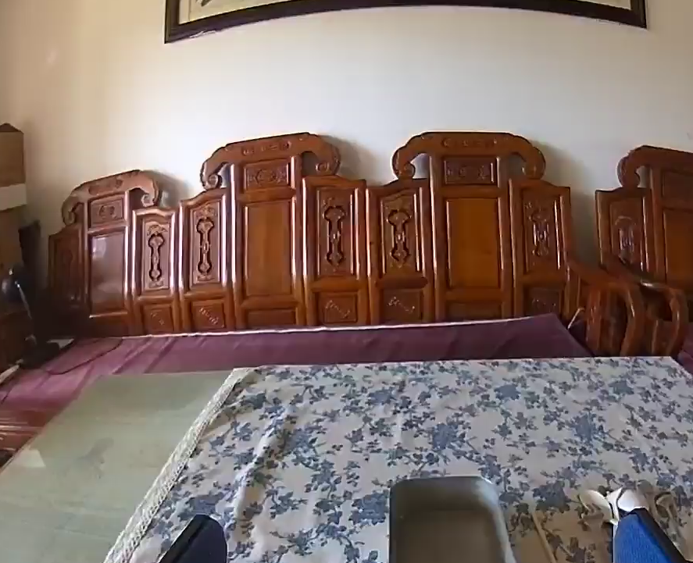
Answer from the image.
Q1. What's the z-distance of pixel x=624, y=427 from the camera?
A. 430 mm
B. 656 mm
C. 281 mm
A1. B

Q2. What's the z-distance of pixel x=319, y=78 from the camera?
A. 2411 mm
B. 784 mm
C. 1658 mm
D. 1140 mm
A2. C

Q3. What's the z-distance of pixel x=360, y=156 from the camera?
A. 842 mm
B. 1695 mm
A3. B

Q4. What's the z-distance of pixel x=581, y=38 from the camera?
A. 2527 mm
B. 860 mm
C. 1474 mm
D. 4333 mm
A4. C

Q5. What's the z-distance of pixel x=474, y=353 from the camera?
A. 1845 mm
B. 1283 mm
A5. B

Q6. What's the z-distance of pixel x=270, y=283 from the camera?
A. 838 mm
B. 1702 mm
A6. B

